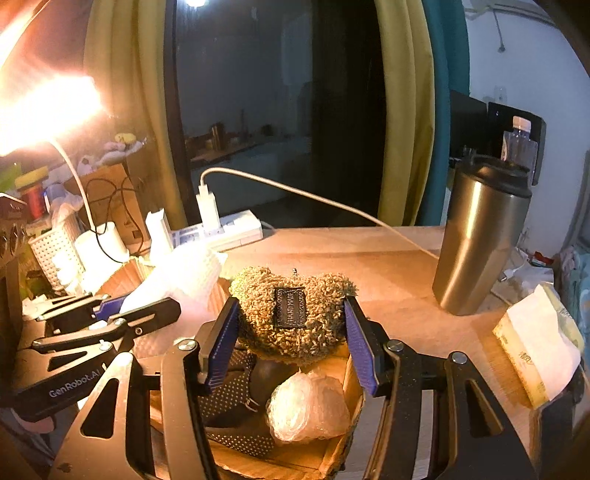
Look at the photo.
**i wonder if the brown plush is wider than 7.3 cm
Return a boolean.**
false

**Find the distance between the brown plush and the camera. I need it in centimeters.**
10.8

